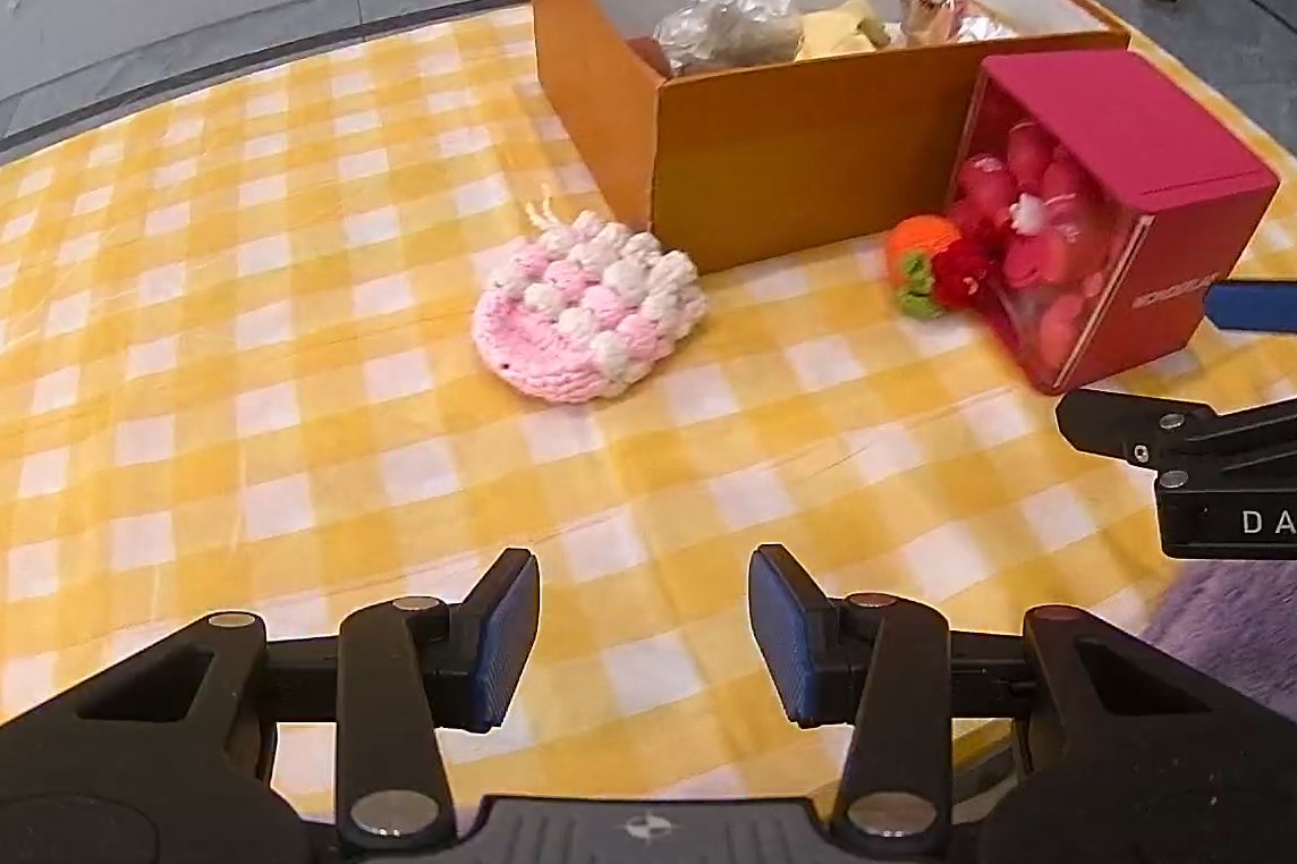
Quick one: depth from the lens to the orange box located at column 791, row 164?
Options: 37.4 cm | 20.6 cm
37.4 cm
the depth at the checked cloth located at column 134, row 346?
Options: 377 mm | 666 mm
377 mm
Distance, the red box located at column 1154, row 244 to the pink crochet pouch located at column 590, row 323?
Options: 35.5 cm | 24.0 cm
24.0 cm
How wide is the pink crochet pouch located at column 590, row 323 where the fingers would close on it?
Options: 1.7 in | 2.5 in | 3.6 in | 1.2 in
3.6 in
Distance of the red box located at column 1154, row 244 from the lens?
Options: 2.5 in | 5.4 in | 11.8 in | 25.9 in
11.8 in
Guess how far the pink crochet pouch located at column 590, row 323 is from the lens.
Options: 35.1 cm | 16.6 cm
35.1 cm
